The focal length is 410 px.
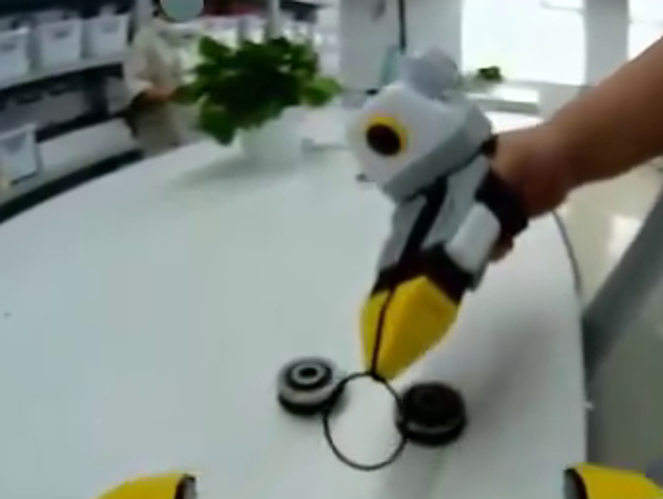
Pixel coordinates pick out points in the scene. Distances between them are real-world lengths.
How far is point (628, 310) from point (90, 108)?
3041 mm

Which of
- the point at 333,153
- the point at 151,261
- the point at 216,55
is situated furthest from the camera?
the point at 333,153

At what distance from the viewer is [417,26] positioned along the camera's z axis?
4.418m

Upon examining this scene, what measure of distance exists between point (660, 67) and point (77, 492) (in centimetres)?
48.4

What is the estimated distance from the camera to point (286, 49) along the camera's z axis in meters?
0.822

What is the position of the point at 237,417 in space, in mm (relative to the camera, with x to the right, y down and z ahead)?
(-62, 106, 247)

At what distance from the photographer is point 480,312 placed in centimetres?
33.2

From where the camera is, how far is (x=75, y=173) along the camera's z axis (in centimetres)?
227.6

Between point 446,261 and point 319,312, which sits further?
point 319,312

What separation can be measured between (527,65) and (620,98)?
4.820 meters

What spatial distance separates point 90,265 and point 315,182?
1.315 feet

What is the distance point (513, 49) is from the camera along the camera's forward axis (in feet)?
13.468

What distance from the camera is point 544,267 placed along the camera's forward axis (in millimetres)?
393

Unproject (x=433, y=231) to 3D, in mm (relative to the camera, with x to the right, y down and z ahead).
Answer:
(54, -10, 216)

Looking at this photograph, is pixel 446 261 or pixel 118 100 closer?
pixel 446 261

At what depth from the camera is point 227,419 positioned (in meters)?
0.246

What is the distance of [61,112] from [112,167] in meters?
0.546

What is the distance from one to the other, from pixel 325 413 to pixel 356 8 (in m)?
5.343

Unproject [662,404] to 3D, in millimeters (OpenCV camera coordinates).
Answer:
(209, 95, 189)

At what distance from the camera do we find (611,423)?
0.748 ft

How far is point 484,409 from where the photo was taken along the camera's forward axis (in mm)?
233

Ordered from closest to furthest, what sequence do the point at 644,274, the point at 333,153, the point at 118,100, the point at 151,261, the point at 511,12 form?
1. the point at 644,274
2. the point at 151,261
3. the point at 333,153
4. the point at 118,100
5. the point at 511,12
